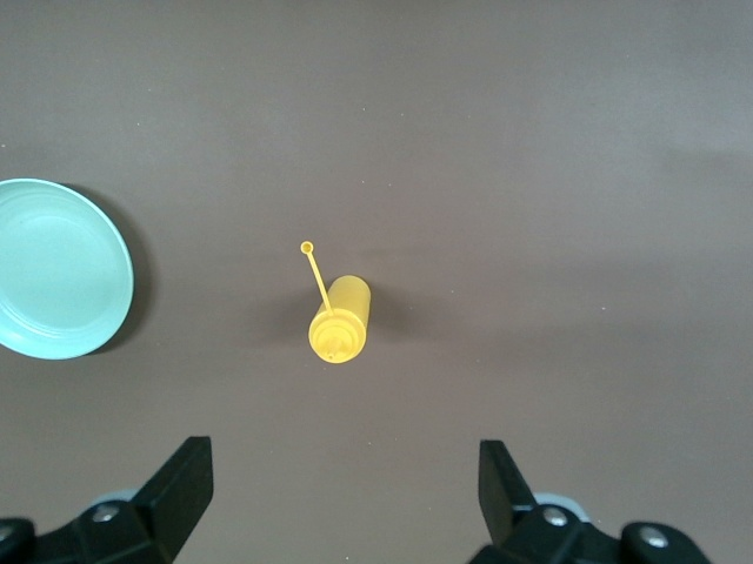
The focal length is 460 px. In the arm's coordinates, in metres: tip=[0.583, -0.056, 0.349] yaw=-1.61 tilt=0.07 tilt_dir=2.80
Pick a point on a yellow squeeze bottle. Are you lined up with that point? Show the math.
Yellow squeeze bottle: pixel (341, 320)
Spot straight below the gripper: (373, 280)
Error right in the image ≈ -0.022 m
Error up in the image ≈ -0.007 m
Image right, in the arm's axes = (cos(yaw), sin(yaw)) = (cos(-1.61), sin(-1.61)) = (-0.039, -0.999)
Image up, in the arm's axes = (-sin(yaw), cos(yaw)) = (0.999, -0.039)
Move = error right × image right + error up × image up = -0.022 × (-0.039, -0.999) + (-0.007) × (0.999, -0.039) = (-0.006, 0.022) m
New position = tip + move = (0.583, -0.056) + (-0.006, 0.022) = (0.577, -0.034) m
Distance to move = √((-0.006)² + 0.022²) = 0.023 m
Lined up (within 0.02 m)? 0.023 ≥ 0.02, so no
